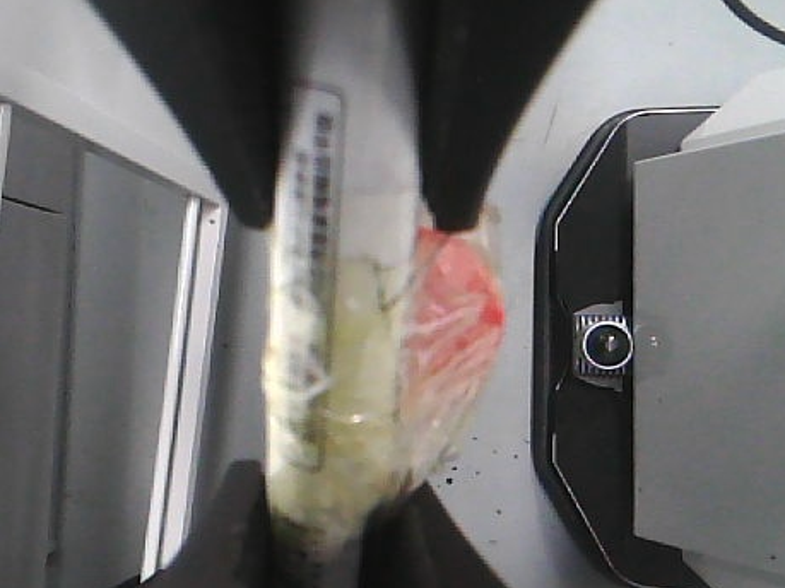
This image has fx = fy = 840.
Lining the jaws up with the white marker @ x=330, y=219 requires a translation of 0.0 cm to the right and 4.9 cm up.
